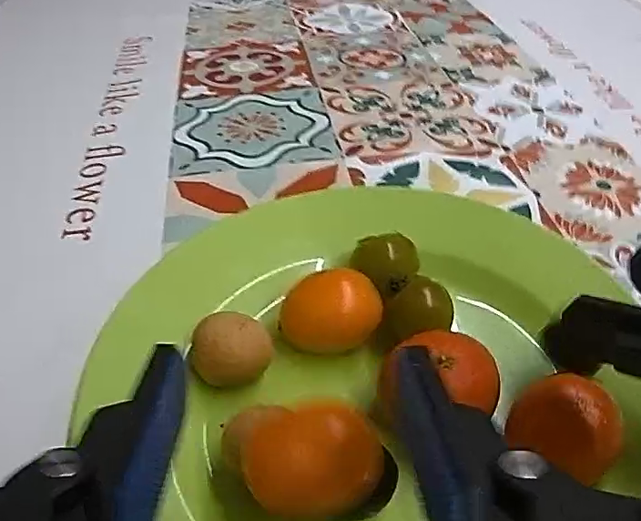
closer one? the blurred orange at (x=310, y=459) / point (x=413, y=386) point (x=413, y=386)
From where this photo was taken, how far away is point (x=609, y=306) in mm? about 145 millimetres
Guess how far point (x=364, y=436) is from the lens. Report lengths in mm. about 144 millimetres
